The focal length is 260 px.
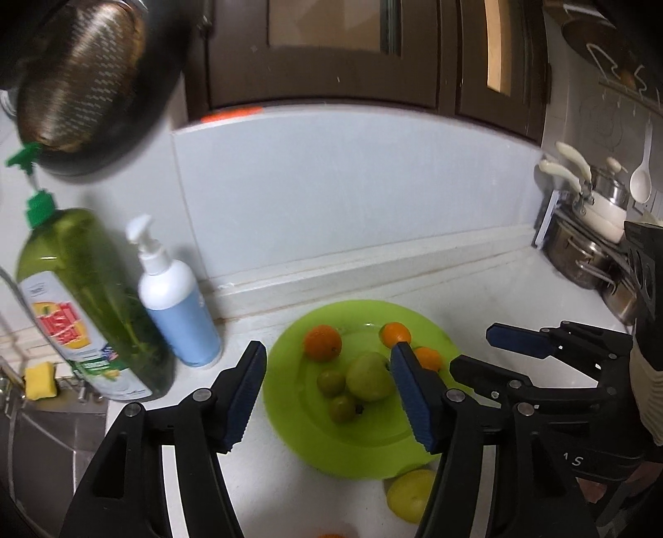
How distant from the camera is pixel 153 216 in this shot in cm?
22.8

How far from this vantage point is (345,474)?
6.69 inches

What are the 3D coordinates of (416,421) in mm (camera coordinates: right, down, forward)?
(32, 51, 78)

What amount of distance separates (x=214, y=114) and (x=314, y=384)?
334mm

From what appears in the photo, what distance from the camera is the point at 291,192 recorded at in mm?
275

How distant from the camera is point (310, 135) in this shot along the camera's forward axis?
0.239 m

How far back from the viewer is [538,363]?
0.257 m

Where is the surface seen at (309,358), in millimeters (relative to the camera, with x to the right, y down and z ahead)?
(-21, 87, 276)

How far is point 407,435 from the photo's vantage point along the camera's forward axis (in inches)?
8.00

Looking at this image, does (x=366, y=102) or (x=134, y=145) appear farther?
(x=366, y=102)

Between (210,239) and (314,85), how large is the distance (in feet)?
0.775

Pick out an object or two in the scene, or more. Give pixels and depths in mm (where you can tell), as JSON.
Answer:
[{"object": "green dish-soap bottle", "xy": [83, 302]}, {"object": "yellow sponge", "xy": [39, 381]}, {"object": "lime-green plate", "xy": [290, 418], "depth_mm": 215}, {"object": "white pump bottle", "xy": [178, 298], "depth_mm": 202}, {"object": "green apple", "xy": [369, 377], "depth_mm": 220}, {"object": "sink", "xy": [42, 435]}]

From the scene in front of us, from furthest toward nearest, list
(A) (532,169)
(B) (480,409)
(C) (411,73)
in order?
(A) (532,169)
(C) (411,73)
(B) (480,409)

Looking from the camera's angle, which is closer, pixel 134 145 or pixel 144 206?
pixel 134 145

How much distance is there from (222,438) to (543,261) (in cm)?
69.5

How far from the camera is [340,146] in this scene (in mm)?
257

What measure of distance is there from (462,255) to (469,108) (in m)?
0.280

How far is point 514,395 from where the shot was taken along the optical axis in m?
0.089
